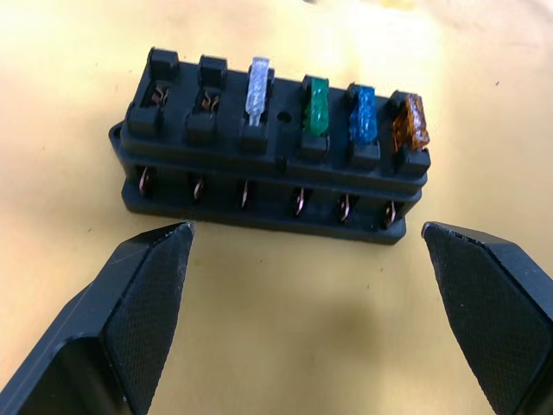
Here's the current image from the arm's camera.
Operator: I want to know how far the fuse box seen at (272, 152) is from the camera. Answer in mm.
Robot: Approximately 102 mm.
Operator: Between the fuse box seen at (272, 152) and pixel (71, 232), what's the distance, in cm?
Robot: Just about 7.2 cm.
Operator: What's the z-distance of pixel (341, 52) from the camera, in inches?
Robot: Estimated at 6.9 in.
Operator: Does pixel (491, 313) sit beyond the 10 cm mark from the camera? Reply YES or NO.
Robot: NO.
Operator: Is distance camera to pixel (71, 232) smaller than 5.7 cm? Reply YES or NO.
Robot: NO.
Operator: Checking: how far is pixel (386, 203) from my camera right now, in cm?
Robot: Roughly 11.4 cm.
